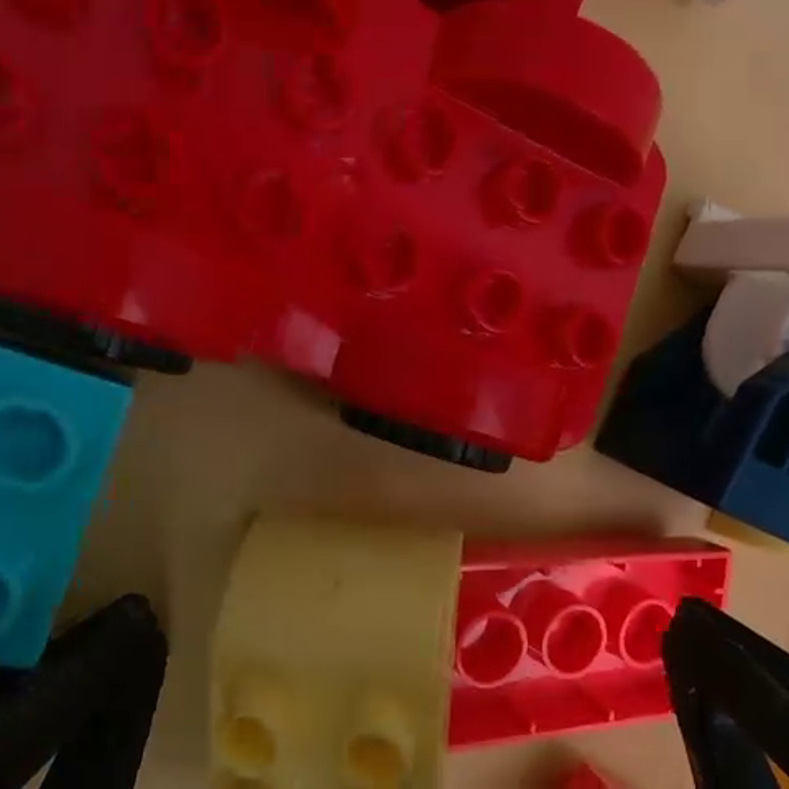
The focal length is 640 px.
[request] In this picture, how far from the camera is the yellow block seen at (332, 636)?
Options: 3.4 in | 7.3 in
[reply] 3.4 in
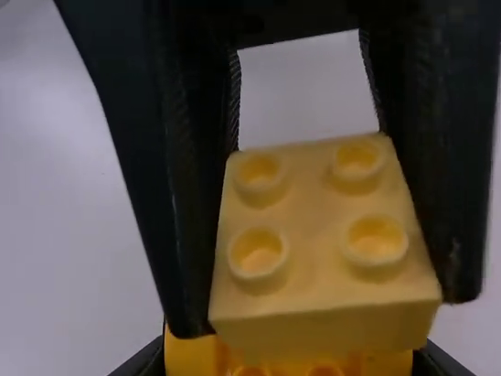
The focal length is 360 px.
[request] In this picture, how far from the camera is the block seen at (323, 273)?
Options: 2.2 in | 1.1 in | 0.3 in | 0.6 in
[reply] 2.2 in
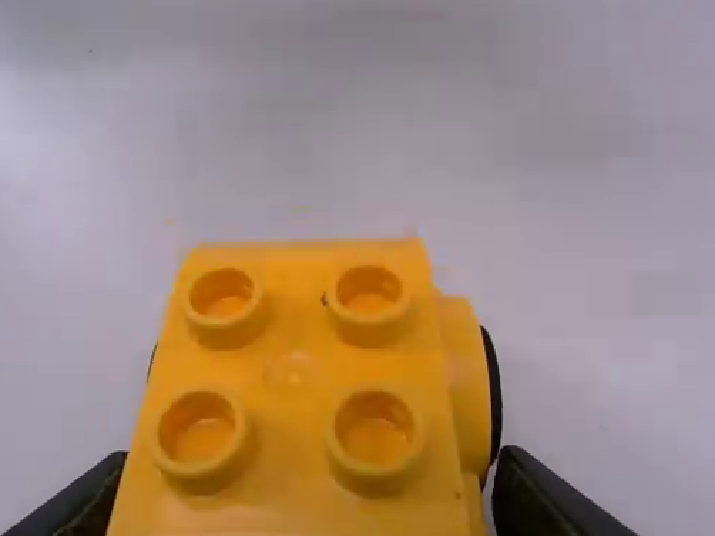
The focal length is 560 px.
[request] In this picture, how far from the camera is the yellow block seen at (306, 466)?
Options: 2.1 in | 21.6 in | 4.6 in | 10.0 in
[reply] 2.1 in
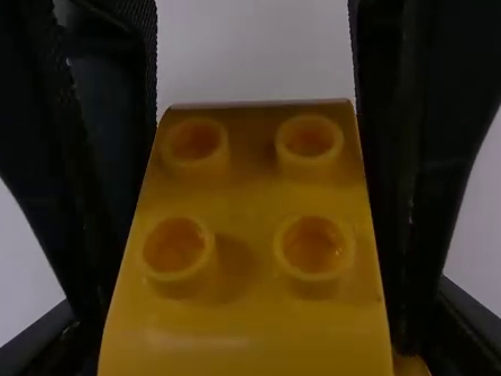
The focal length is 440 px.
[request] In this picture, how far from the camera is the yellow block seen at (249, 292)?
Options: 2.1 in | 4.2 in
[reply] 2.1 in
